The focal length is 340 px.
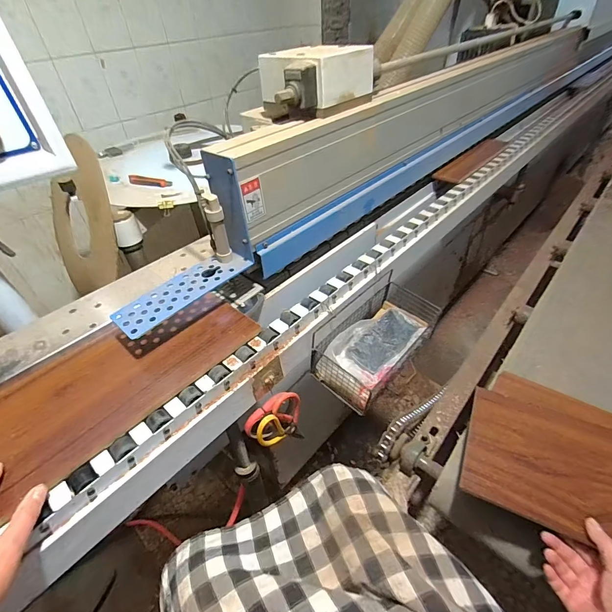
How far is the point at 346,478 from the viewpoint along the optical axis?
53.5cm

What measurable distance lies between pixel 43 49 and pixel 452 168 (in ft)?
6.346

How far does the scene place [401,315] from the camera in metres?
0.770

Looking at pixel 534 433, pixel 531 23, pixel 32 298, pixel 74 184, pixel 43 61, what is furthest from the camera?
pixel 32 298

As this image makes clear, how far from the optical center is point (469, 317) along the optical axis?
1914 mm

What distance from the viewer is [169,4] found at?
1.948 m

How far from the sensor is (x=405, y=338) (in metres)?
0.720

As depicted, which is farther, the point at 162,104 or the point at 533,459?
the point at 162,104

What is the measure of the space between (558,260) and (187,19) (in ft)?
8.169

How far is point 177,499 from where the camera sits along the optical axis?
1.236 metres

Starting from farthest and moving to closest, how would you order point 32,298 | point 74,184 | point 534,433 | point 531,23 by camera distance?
1. point 32,298
2. point 531,23
3. point 74,184
4. point 534,433

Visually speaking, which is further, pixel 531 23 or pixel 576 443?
pixel 531 23

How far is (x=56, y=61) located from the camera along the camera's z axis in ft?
5.451

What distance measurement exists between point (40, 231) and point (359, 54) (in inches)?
75.25

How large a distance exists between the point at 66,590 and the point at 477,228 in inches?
79.92

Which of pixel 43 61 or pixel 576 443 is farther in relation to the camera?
pixel 43 61

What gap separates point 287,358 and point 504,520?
423 millimetres

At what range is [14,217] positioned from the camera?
1.691 m

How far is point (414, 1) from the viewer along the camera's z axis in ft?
4.769

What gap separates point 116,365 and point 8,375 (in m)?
0.146

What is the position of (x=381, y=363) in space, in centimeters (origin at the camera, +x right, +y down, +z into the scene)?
(15.2, 11.5, 68.7)

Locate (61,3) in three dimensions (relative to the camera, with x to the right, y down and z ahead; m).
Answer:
(-1.130, -1.399, 1.584)

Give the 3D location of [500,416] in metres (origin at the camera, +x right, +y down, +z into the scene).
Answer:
(0.328, 0.187, 0.580)
